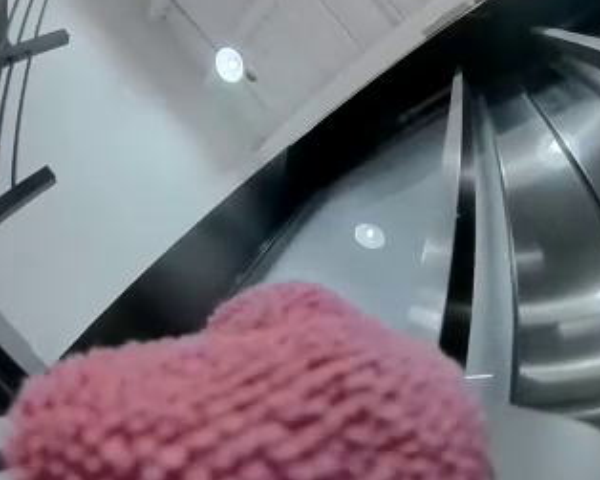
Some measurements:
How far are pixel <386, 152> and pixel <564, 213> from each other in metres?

0.72 m

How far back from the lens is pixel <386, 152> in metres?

0.89 m

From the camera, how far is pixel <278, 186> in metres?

1.20 m

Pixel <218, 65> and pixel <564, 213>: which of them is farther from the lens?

pixel <218, 65>

